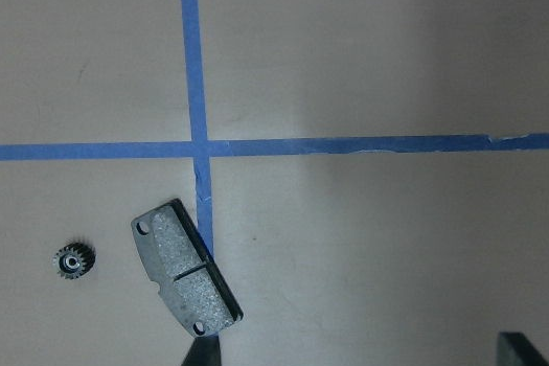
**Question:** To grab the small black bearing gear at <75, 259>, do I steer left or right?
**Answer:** Left

